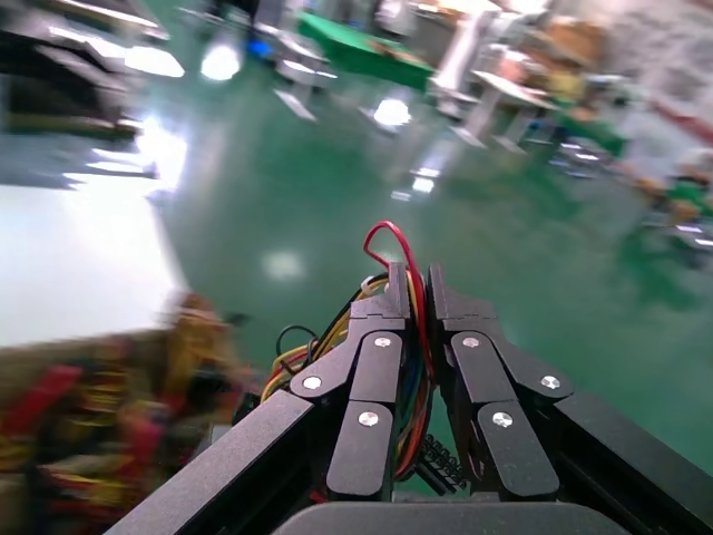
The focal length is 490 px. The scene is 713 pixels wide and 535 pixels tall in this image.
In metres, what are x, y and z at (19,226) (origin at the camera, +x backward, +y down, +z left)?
(-0.859, -0.069, 0.573)

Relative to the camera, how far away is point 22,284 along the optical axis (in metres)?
0.769

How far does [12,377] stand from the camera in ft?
1.427

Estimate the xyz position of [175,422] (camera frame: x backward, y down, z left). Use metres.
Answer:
(-0.460, 0.145, 0.168)

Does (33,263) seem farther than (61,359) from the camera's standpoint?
Yes

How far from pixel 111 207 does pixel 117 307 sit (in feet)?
0.930

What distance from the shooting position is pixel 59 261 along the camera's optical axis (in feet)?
2.732

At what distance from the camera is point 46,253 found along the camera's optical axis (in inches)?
32.90

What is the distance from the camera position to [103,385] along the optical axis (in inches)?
18.29

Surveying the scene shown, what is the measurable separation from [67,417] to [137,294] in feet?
1.373

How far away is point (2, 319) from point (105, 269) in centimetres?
18.1

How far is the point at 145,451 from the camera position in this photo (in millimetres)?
404

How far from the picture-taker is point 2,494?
385 mm

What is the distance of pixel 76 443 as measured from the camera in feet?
1.496

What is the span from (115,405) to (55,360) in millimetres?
66

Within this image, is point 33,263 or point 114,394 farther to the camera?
point 33,263

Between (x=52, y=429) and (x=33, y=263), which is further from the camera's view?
(x=33, y=263)
